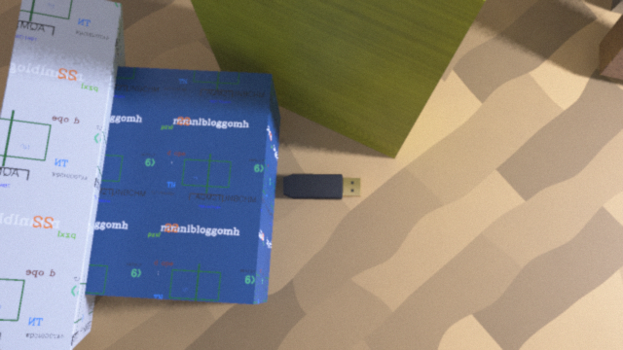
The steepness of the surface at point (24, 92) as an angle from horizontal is 18 deg.
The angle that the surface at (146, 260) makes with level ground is 0 deg.
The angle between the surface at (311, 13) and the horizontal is 90 deg.
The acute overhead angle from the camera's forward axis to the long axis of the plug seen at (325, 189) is 86 deg.
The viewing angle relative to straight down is 12 deg.
